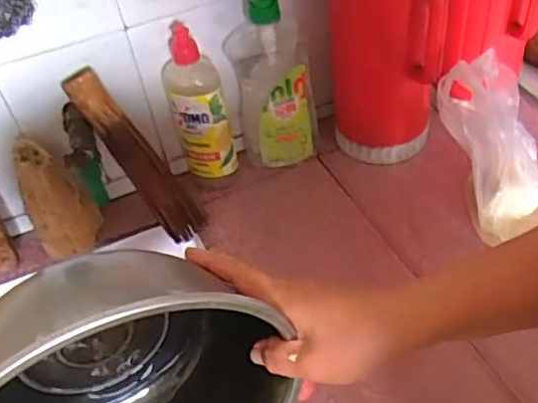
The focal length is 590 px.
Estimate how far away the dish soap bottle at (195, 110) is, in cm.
75.2
